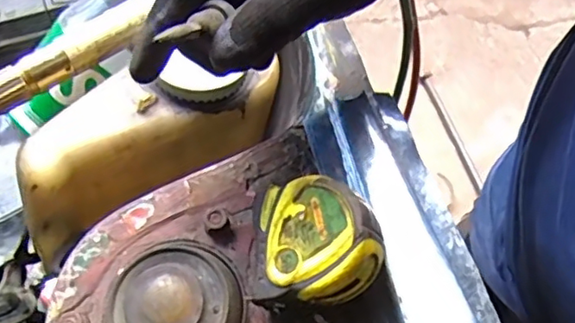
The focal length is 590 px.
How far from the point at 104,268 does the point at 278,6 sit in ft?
0.59

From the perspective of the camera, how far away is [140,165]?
0.40 metres

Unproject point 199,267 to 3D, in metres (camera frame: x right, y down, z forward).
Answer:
(-0.048, 0.058, 0.320)

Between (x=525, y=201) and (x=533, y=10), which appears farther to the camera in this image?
(x=533, y=10)

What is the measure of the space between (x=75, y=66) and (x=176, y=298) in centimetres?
19.2

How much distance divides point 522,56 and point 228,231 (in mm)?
1873

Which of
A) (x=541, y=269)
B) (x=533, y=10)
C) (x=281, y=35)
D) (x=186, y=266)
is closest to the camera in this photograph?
(x=281, y=35)

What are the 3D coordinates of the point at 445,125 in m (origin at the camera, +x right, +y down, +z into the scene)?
(0.479, -0.109, 1.783)

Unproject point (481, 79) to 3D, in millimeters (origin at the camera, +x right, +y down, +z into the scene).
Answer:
(639, -272, 1933)

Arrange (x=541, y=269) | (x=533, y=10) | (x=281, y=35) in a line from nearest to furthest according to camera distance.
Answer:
(x=281, y=35), (x=541, y=269), (x=533, y=10)

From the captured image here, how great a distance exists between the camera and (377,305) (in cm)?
33.1

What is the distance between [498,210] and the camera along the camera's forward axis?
19.23 inches

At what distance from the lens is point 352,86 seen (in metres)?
0.41

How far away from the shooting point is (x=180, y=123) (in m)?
0.40

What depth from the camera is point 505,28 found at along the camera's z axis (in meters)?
2.16

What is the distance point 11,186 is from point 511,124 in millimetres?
1532

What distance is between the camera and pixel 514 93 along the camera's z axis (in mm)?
1810

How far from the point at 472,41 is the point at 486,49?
0.217ft

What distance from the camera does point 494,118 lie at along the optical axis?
5.802ft

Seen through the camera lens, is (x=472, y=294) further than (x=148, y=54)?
Yes

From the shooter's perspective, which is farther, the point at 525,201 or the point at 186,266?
the point at 525,201

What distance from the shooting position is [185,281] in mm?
308

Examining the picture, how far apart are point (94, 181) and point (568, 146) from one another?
0.29m
